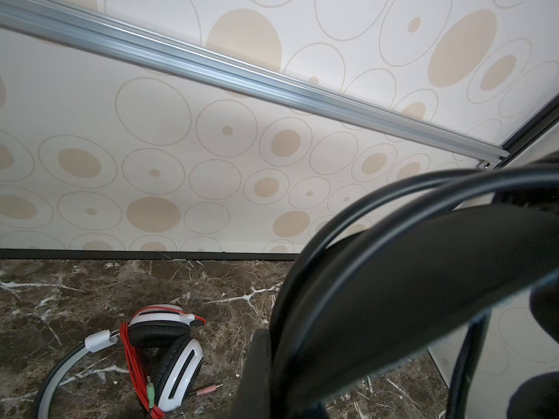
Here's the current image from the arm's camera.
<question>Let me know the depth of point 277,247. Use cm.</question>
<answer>I'd estimate 69.5 cm.</answer>
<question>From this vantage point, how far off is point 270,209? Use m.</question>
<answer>Point 270,209 sits about 0.576 m away.</answer>
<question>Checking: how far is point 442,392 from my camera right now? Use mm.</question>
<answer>591 mm.</answer>
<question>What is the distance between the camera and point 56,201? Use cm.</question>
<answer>The camera is 42.1 cm from point 56,201.</answer>
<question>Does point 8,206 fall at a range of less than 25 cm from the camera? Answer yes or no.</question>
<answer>no</answer>
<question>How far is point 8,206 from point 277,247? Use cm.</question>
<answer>My estimate is 56.5 cm.</answer>
